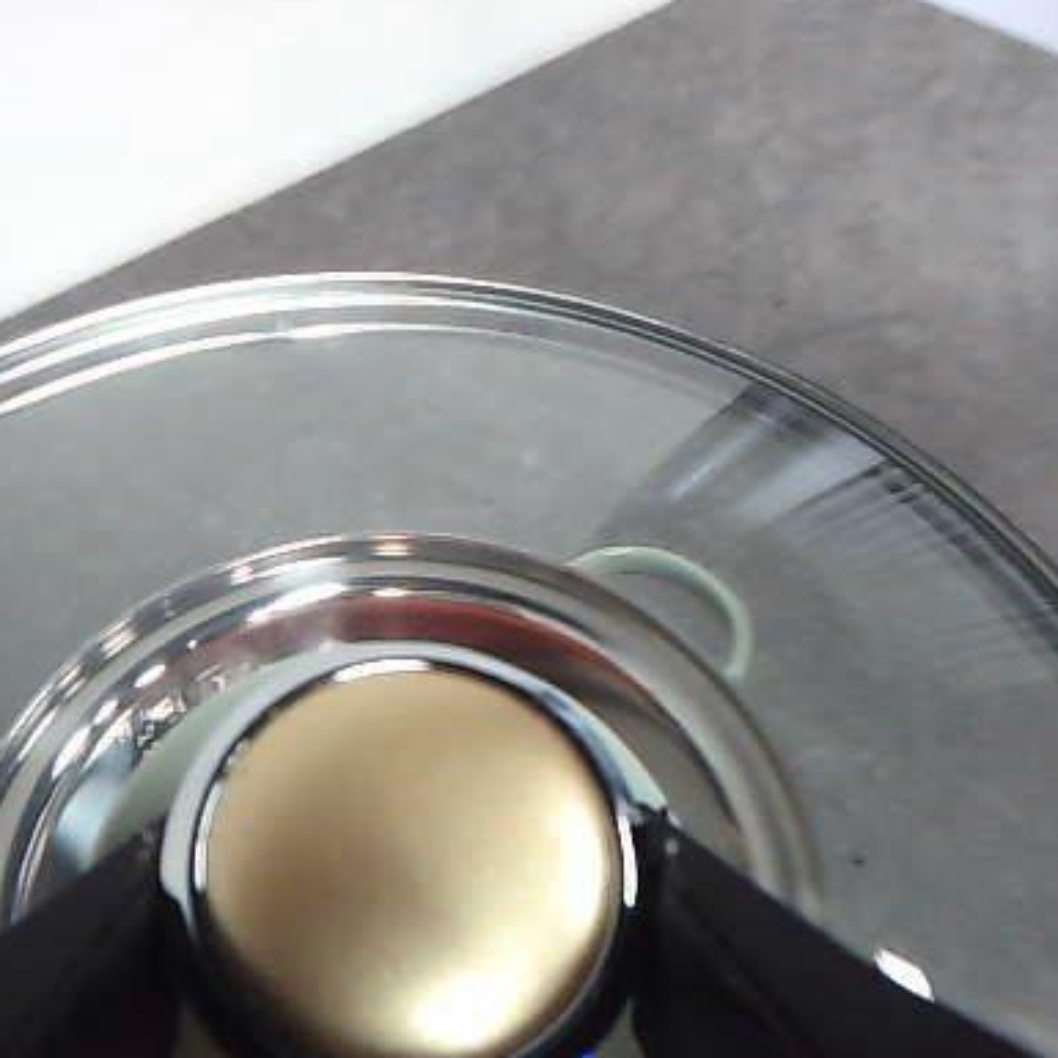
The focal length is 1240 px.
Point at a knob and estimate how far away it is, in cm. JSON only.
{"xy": [410, 886], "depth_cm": 10.7}
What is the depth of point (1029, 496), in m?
0.604
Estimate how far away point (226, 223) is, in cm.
77.8
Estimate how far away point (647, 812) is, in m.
0.122
